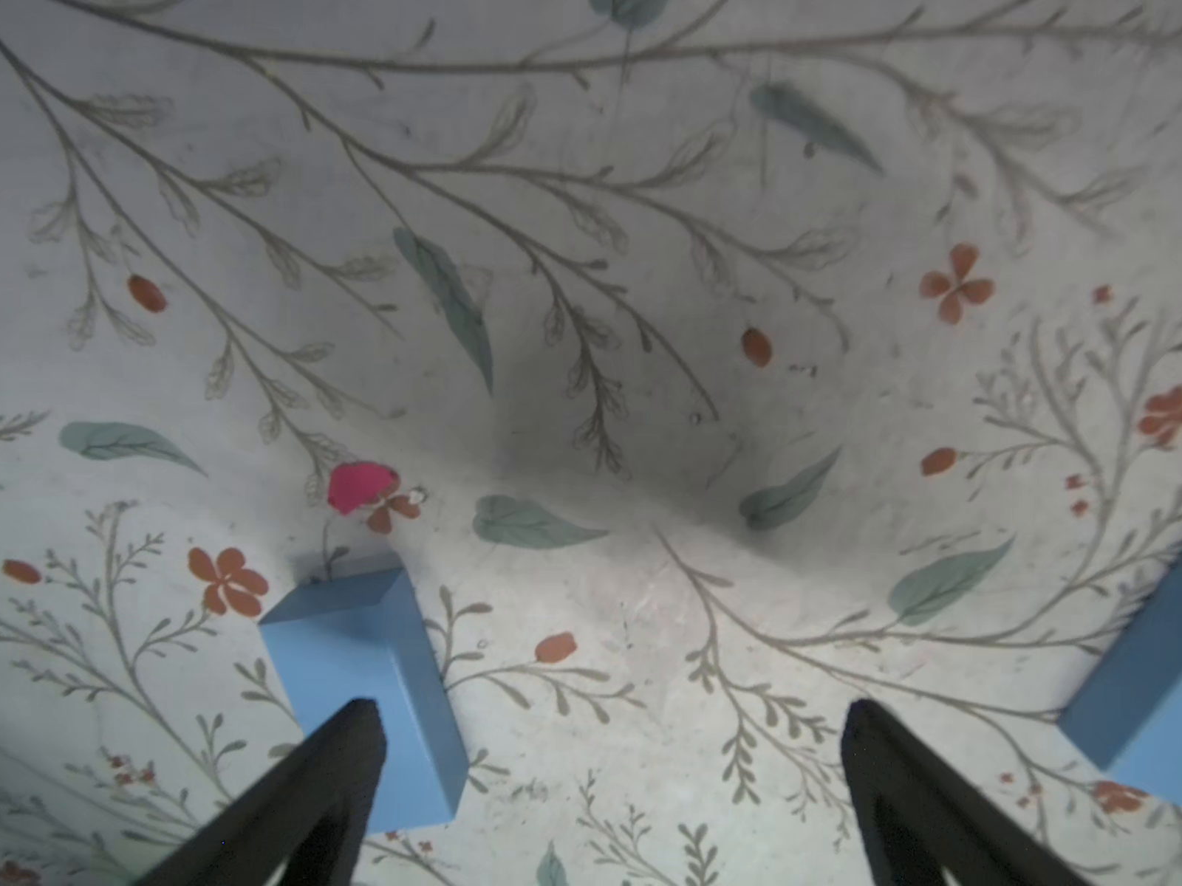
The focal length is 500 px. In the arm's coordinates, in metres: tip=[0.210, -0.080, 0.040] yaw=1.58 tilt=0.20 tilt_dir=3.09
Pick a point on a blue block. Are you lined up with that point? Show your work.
Blue block: pixel (346, 641)
Spot straight below the gripper: (609, 621)
Error right in the image ≈ -0.058 m
Error up in the image ≈ 0.006 m (measured parallel to the ground, though from here the point appears below the landing spot)
Image right, in the arm's axes = (cos(yaw), sin(yaw)) = (cos(1.58), sin(1.58)) = (-0.009, 1.000)
Image up, in the arm's axes = (-sin(yaw), cos(yaw)) = (-1.000, -0.009)
Move = error right · image right + error up · image up = -0.058 · (-0.009, 1.000) + 0.006 · (-1.000, -0.009) = (-0.005, -0.058) m
Target = tip + move = (0.210, -0.080) + (-0.005, -0.058) = (0.205, -0.138) m
Length of the move = √((-0.005)² + (-0.058)²) = 0.058 m
Lined up (within 0.02 m)? 0.058 ≥ 0.02, so no
